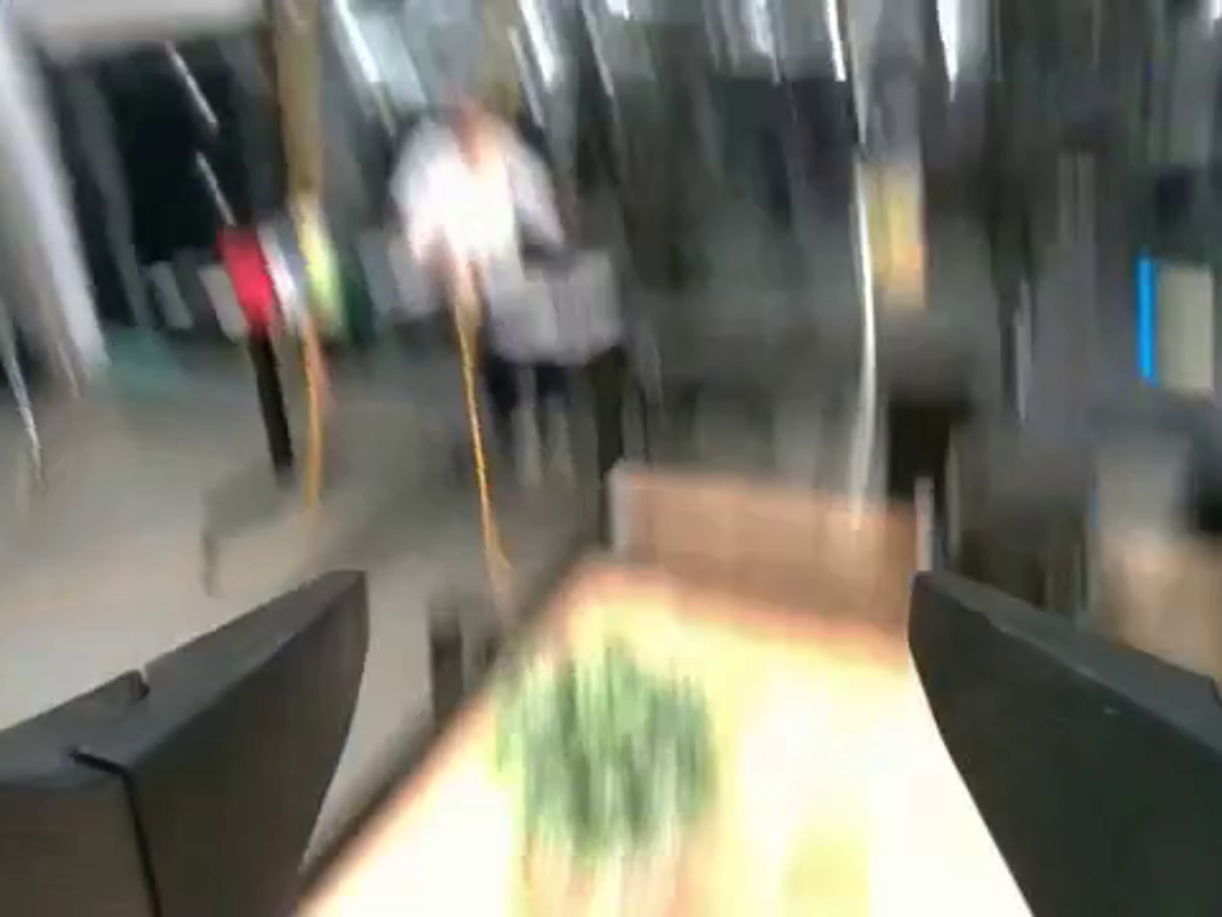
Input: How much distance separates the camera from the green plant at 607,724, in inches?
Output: 16.8in
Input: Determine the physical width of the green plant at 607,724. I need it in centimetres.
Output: 10.8cm
